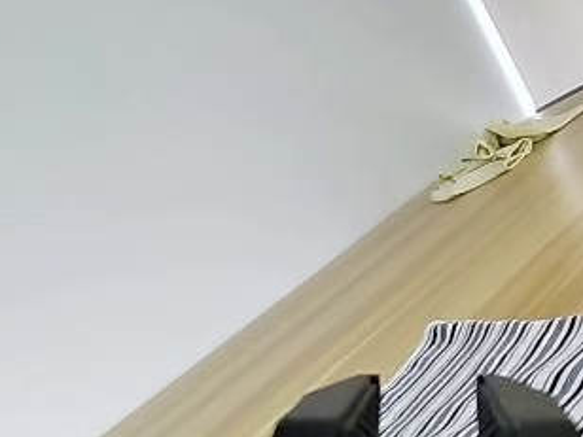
Measured from the camera, the white wall at pixel 89,116 is 83 centimetres away.
The distance between the lens and pixel 440,337 is 40 centimetres.
Looking through the camera, pixel 169,333 is about 80 centimetres away.
Pixel 199,91 sits 88 centimetres from the camera.
As the crow flies, pixel 167,120 to the white wall at pixel 89,116 is 9 centimetres.
The range from the camera to pixel 108,263 is 80 centimetres.
Of pixel 167,120 and pixel 527,367, the one with the larger depth is pixel 167,120.
